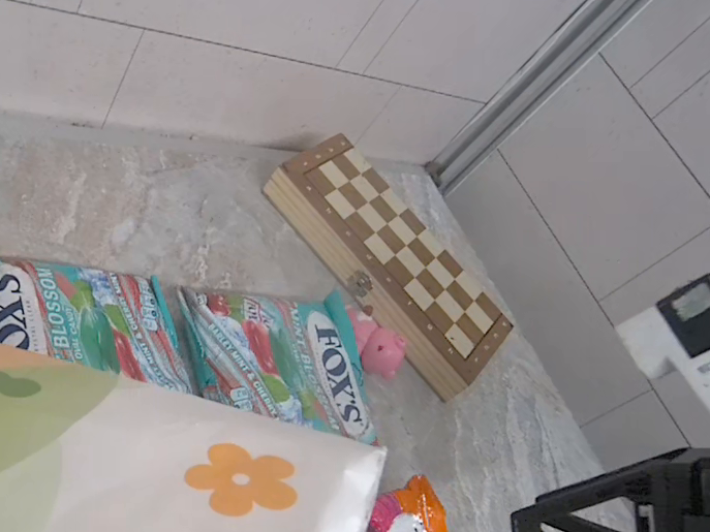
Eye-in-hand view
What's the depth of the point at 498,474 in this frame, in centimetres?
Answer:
63.5
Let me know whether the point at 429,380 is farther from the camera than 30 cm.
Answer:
yes
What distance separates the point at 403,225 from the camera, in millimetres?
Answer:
722
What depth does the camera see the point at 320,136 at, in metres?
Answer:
0.769
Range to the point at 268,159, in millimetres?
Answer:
694
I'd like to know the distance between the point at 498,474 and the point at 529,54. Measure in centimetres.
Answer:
42.5
